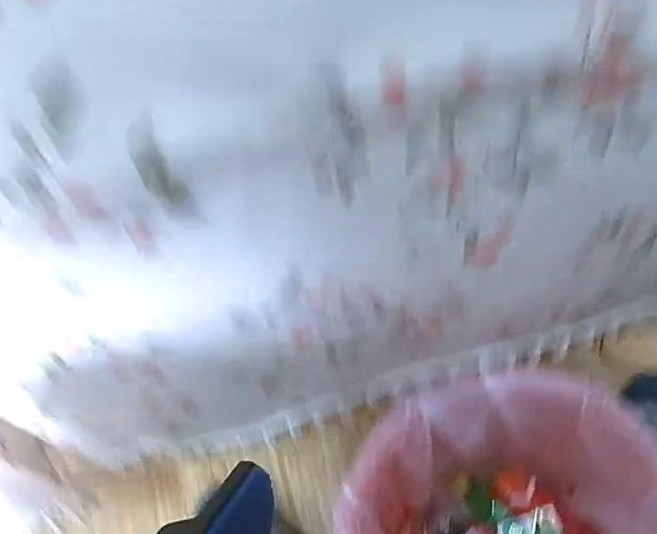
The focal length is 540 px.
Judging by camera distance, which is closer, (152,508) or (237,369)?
(237,369)

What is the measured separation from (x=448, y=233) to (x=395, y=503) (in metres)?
0.356

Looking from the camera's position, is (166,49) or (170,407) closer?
(166,49)

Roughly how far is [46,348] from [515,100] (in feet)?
0.841

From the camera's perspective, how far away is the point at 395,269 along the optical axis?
0.259m

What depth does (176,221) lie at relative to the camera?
0.207 m

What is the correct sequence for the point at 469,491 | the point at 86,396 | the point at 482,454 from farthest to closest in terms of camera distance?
the point at 469,491 > the point at 482,454 > the point at 86,396

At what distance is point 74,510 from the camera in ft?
1.283

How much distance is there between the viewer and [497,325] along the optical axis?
327mm

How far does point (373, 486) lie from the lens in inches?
15.96

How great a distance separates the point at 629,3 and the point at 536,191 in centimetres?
9.7

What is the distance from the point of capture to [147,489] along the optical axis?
70.1cm

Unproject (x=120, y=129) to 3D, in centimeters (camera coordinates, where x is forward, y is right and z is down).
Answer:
(16.7, -7.0, -4.5)

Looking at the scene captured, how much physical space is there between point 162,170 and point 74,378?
6.88 inches

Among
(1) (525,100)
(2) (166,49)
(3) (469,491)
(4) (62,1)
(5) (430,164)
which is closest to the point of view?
(4) (62,1)

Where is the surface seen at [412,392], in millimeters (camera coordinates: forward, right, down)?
(413, 64, 98)

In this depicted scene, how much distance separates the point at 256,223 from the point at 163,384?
0.153m

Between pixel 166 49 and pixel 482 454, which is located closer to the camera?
pixel 166 49

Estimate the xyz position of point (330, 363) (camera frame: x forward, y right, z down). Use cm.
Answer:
(33.4, 0.0, 6.0)

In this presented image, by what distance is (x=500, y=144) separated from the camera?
0.197 meters

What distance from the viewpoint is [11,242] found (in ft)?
0.648

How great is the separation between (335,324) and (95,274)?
131 millimetres

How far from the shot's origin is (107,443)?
38.6 cm
